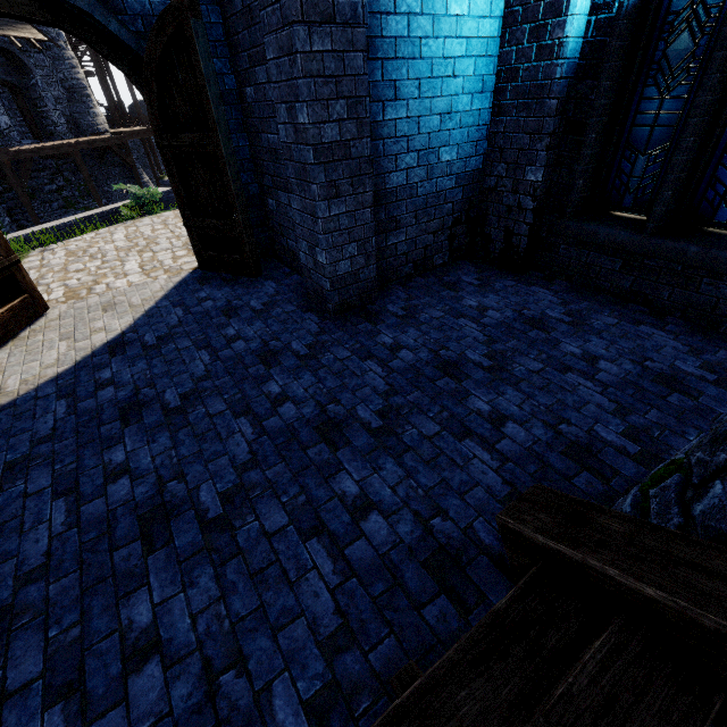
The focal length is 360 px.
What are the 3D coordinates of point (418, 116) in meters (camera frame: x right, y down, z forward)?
(0.71, -3.20, 4.71)

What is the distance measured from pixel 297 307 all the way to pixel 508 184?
11.9 feet

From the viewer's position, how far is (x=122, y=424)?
358 centimetres

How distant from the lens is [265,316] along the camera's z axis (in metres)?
5.21

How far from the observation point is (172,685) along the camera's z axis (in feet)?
6.33

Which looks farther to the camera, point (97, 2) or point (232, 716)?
point (97, 2)

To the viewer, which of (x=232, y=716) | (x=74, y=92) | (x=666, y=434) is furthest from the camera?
(x=74, y=92)

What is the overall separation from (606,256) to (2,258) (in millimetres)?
8318

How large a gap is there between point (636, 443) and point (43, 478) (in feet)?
16.4

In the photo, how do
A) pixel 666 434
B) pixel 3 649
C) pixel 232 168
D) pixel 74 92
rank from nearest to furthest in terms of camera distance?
pixel 3 649 → pixel 666 434 → pixel 232 168 → pixel 74 92

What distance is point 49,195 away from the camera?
20688mm

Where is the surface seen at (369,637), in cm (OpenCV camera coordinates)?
(4, 154, 204)

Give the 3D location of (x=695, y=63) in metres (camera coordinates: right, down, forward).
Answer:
(3.47, -3.14, 3.80)

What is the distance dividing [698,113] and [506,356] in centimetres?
299

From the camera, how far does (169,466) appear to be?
123 inches

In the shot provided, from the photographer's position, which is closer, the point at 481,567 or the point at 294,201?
the point at 481,567

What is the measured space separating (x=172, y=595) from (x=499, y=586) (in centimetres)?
203

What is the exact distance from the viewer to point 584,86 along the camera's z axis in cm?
440

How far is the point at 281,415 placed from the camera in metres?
3.54

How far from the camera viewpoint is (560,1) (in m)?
4.05

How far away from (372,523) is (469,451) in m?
1.03

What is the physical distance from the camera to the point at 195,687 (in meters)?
1.92

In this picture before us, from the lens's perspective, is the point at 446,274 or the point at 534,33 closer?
the point at 534,33
